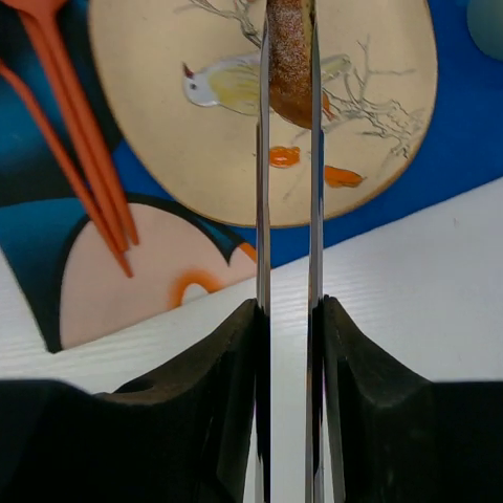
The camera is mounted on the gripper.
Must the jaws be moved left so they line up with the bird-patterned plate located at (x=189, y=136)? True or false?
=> True.
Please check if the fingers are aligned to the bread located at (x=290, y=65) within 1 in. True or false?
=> False.
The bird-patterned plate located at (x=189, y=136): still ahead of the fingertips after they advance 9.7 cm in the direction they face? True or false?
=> True.
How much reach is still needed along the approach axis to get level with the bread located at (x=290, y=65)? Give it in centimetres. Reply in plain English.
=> Only counting the approach direction, the bread located at (x=290, y=65) is forward of the fingertip plane by 6.6 cm.
